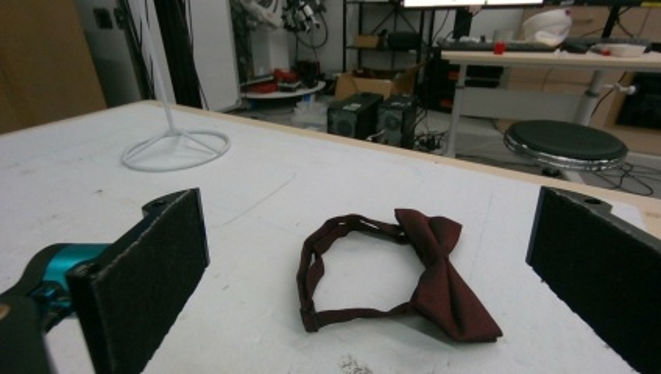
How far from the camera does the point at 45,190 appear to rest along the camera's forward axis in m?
0.364

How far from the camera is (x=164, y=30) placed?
1.298 meters

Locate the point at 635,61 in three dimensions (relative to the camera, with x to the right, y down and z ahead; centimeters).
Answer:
(99.5, -40.8, 110.1)

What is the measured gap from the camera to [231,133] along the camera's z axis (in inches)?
20.25

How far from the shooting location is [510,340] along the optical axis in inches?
7.76

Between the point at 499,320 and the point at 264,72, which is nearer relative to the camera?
the point at 499,320

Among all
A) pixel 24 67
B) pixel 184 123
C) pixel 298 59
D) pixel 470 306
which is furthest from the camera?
pixel 298 59

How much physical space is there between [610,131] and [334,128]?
5.462 feet

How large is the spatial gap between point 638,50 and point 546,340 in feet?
4.823

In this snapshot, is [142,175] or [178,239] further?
[142,175]

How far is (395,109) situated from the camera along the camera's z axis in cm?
174.9

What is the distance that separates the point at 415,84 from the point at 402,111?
115.5 centimetres

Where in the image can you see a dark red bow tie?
[398, 270]

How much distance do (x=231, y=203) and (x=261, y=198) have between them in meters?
0.029

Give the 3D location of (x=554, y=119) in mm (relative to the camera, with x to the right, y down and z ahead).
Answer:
(1102, -331, 1658)

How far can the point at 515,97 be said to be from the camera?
5.433 feet

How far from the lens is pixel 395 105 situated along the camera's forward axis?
1.777 m

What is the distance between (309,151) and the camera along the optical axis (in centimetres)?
44.6
